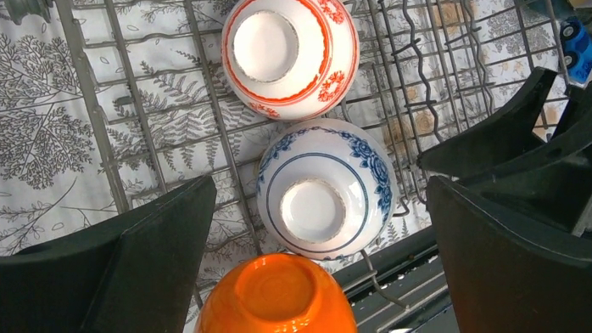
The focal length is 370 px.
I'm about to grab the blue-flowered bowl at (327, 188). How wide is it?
0.107 m

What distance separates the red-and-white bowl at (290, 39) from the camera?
0.245 m

